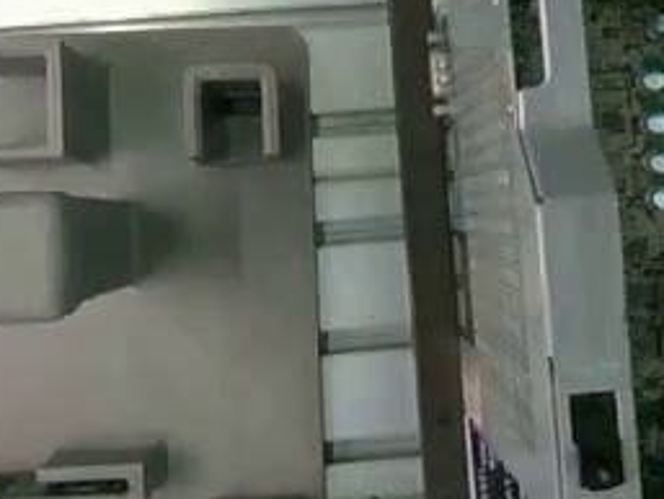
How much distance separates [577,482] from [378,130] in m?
0.191

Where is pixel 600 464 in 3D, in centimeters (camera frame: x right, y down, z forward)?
(5.5, 4.3, 20.9)

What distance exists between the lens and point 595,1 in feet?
1.162

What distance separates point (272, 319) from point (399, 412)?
0.188 feet

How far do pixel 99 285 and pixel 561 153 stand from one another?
6.12 inches

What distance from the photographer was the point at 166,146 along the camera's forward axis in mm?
369

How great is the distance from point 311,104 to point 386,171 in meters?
0.037

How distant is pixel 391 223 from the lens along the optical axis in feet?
1.232

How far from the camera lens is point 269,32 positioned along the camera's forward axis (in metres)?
0.369

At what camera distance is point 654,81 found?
34.8cm

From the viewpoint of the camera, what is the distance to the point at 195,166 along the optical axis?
36.9 cm

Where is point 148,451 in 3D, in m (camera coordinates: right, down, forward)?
(-0.063, 0.070, 0.366)

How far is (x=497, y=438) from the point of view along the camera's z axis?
29.1 centimetres

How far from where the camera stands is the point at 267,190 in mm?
370

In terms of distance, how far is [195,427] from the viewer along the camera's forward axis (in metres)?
0.373

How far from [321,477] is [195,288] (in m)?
0.081

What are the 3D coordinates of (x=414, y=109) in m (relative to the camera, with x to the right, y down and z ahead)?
(0.029, -0.049, 0.356)

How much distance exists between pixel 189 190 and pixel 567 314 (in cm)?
19.3
